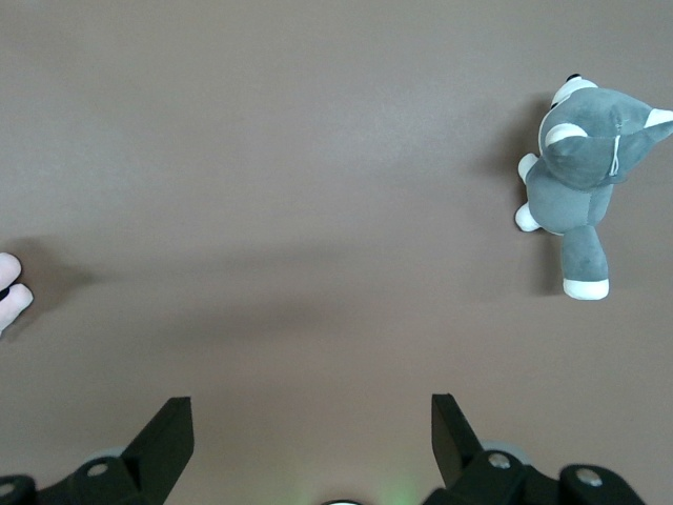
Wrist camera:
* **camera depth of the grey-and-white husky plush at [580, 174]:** 46 cm
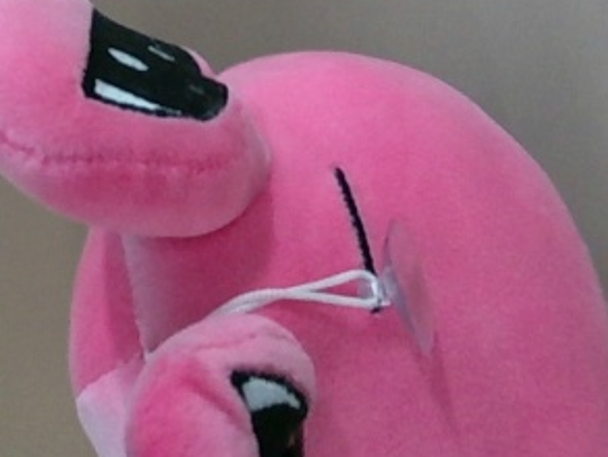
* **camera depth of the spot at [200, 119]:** 17 cm
